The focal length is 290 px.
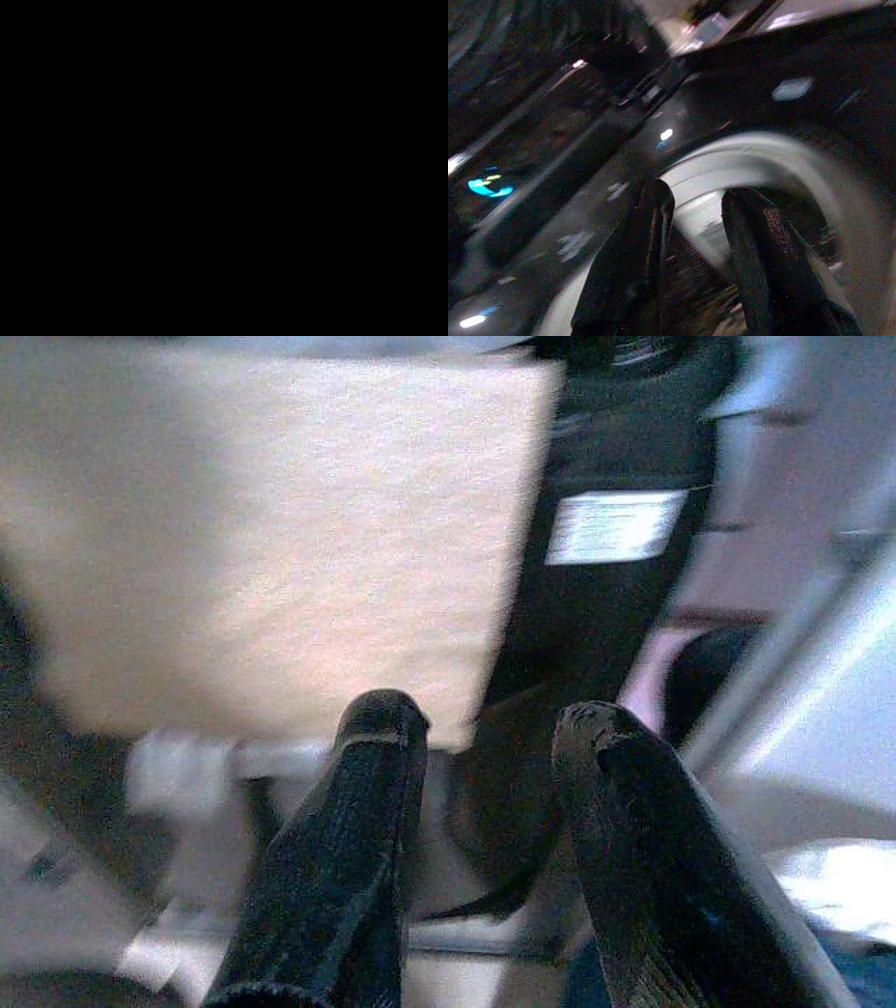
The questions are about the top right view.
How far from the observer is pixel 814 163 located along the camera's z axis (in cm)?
34.9

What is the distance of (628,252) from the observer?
2.66 inches

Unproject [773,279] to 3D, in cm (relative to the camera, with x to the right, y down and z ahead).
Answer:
(2.2, 2.5, 6.2)

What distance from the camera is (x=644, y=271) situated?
6.3 cm

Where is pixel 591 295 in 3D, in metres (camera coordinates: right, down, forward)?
(-0.018, 0.028, 0.062)

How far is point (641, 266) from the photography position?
0.064 m

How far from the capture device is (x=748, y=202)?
0.281ft

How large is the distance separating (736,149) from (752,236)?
39.2cm

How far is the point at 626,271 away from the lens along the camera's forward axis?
0.064 metres

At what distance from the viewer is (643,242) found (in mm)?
69

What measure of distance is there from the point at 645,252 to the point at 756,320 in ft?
0.100

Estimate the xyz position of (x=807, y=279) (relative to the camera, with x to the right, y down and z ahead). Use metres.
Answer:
(0.029, 0.024, 0.061)

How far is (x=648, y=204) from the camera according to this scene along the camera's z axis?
84 millimetres

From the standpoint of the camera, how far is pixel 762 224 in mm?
75
